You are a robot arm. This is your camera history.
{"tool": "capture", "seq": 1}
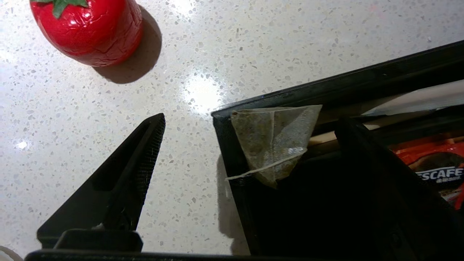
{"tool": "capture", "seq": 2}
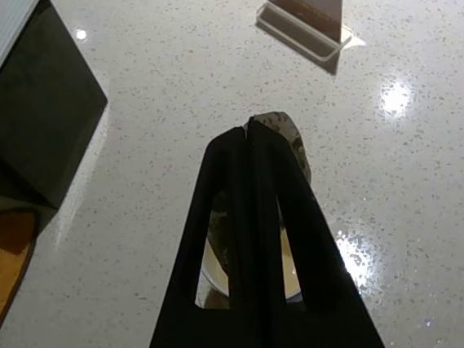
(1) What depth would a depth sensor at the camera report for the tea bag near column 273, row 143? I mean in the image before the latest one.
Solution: About 113 millimetres.
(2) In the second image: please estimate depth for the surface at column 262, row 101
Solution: About 519 millimetres.
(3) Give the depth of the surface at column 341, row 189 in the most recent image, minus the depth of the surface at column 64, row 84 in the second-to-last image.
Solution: 235 millimetres.
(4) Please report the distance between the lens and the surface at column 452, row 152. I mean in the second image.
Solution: About 461 millimetres.
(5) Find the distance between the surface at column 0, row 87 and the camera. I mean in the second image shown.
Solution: About 392 millimetres.
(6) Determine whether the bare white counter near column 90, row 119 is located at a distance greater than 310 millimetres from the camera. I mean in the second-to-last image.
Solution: No.
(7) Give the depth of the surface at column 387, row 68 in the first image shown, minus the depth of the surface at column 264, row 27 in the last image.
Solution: -438 millimetres.
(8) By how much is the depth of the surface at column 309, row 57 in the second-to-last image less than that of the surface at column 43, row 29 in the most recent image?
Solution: 217 millimetres.
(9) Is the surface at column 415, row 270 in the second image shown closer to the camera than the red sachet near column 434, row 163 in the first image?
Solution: No.
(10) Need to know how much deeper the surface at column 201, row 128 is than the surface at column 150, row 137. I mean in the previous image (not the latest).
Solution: About 112 millimetres.
